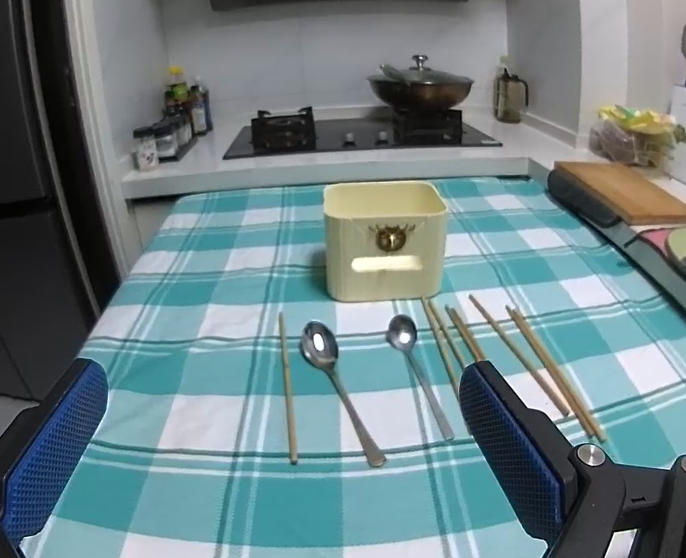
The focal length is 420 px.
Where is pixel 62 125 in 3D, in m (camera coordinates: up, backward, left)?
(0.343, -0.754, 0.627)

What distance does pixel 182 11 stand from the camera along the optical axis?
46.53 inches

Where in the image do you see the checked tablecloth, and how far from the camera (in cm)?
(216, 516), 30.2 cm

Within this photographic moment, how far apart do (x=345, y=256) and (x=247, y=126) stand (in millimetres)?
991

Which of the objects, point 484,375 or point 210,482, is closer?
point 484,375

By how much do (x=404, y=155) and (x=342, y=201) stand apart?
1.447 feet

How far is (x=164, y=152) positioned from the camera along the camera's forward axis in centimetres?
101.5

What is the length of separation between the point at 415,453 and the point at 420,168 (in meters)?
0.743

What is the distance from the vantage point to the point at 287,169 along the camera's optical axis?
3.087ft

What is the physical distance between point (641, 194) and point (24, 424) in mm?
942

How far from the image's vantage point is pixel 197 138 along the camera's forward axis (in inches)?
49.65

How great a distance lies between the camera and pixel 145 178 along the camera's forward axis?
92.6 cm

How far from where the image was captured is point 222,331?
52.1 centimetres

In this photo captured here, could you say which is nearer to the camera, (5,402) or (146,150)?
(146,150)

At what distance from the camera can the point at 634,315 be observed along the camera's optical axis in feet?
1.661

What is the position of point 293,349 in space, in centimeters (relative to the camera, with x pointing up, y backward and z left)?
(-8.4, -49.3, 5.7)

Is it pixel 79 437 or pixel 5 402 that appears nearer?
pixel 79 437

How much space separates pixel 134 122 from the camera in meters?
0.996
